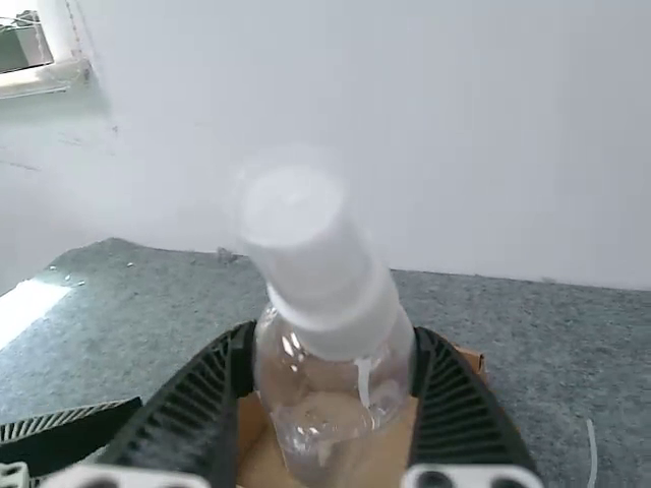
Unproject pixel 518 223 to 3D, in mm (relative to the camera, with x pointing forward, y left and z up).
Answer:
(472, -188, 23)

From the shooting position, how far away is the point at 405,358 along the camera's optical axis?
124 millimetres

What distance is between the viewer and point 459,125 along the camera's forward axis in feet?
1.468

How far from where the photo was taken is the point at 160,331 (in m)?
0.511

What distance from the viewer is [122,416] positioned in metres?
0.206

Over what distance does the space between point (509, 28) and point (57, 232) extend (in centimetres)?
77.6

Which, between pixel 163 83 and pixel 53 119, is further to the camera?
pixel 53 119

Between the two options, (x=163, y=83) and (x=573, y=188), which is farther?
(x=163, y=83)

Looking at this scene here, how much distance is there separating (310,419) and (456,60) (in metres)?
0.387

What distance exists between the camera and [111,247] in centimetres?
72.7

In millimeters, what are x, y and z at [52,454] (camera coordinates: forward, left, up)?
(185, 114, -85)

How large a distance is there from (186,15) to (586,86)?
1.349 ft

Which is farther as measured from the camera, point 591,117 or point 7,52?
point 7,52

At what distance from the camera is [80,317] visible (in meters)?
0.566

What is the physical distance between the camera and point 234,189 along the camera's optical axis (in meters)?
0.599

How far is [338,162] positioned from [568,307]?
0.280 m

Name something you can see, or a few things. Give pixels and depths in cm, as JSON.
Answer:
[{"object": "bottle", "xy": [328, 406], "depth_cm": 11.9}]

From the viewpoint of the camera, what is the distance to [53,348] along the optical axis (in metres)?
0.517
